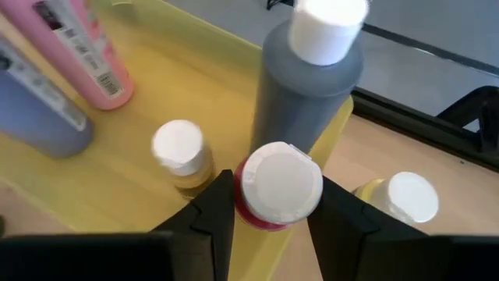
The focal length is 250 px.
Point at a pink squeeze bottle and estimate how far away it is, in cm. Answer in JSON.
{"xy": [58, 23], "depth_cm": 16.3}
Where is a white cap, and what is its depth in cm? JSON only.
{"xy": [281, 186], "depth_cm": 8.2}
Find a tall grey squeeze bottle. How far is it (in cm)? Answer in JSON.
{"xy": [313, 61], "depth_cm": 10.9}
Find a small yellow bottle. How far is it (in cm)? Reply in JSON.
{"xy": [402, 195], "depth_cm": 13.3}
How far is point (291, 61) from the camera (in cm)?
11.2
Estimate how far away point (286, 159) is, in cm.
8.5
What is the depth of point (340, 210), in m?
0.071
